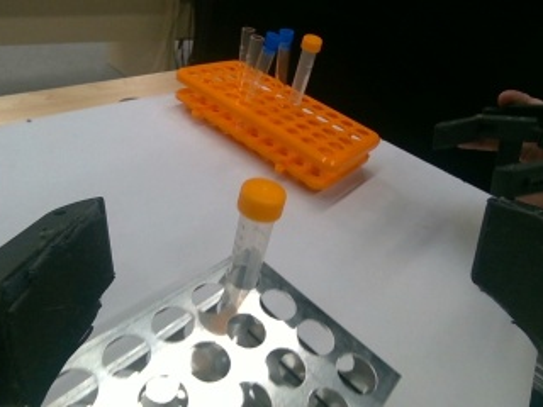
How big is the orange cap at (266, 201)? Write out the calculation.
True span ≈ 1.9 cm
Edges: (239, 194), (282, 205)
Span in pixels = √((282 − 239)² + (205 − 194)²) = 44 px
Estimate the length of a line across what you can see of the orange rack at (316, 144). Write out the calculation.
True span ≈ 24.8 cm
Edges: (177, 71), (355, 167)
Span in pixels = √((355 − 177)² + (167 − 71)²) = 202 px
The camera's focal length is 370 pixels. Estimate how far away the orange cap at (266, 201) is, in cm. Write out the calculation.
Distance from the camera = focal length × true span / span in pixels = 370 × 1.9 / 44 = 16.0 cm
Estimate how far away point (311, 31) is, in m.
1.202
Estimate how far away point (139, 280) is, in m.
0.267
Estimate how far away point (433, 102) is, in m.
0.975
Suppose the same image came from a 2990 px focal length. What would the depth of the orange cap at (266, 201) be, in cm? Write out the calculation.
Distance from the camera = focal length × true span / span in pixels = 2990 × 1.9 / 44 = 129.1 cm
